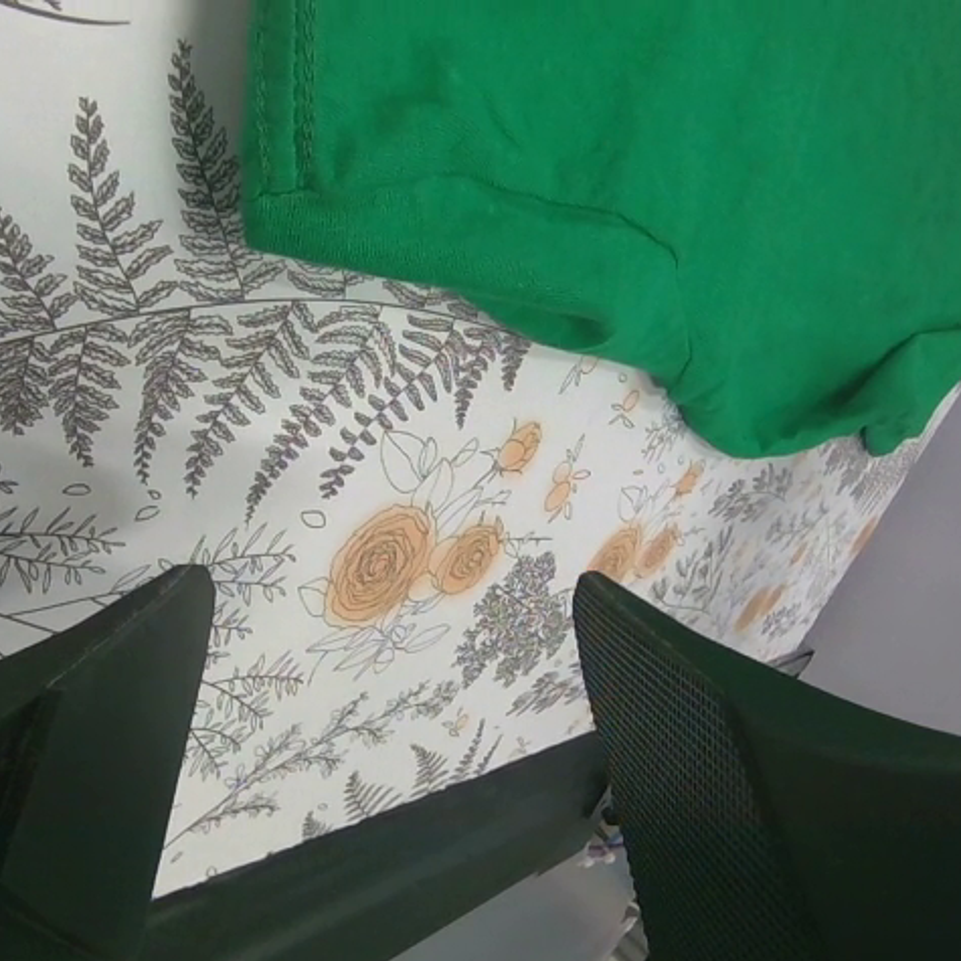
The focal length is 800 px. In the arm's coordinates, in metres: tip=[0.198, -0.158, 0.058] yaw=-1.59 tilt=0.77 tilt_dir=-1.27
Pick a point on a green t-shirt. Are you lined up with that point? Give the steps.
Green t-shirt: pixel (769, 203)
Where the gripper would land if it went straight down: (249, 482)
Error right in the picture ~ 0.184 m
Error up in the picture ~ 0.028 m
Picture right, in the arm's axes = (cos(yaw), sin(yaw)) = (cos(-1.59), sin(-1.59)) = (-0.019, -1.000)
Picture up, in the arm's axes = (-sin(yaw), cos(yaw)) = (1.000, -0.019)
Move = error right * picture right + error up * picture up = 0.184 * (-0.019, -1.000) + 0.028 * (1.000, -0.019) = (0.025, -0.185) m
Target = tip + move = (0.198, -0.158) + (0.025, -0.185) = (0.223, -0.343) m
Length of the move = sqrt(0.025**2 + (-0.185)**2) = 0.187 m
Lined up (within 0.02 m)? 0.187 >= 0.02, so no
